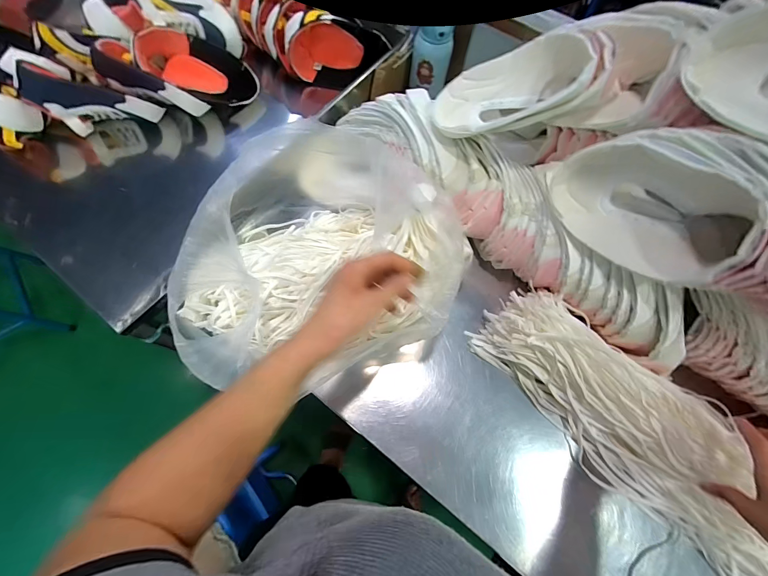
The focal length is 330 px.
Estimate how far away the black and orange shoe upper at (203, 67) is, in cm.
70.3
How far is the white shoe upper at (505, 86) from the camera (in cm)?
48.2
